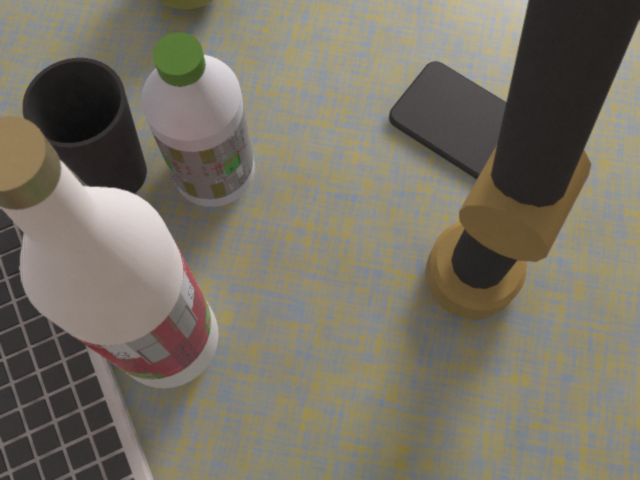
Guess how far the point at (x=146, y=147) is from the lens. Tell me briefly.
It's roughly 23.6 in from the lens.
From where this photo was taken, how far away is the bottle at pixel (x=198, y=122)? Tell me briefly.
Close to 18.5 in.
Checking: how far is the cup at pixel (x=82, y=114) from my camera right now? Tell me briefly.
I'd estimate 21.5 in.
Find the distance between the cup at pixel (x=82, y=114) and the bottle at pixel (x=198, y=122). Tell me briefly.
Best guess: 5.0 in.
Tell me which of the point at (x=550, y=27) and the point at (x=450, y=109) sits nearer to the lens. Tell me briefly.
The nearer one is the point at (x=550, y=27).
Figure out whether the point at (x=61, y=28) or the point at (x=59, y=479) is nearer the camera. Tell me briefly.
That would be the point at (x=59, y=479).
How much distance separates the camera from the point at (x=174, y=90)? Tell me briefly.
About 18.0 in.
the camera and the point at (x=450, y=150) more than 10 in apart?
yep
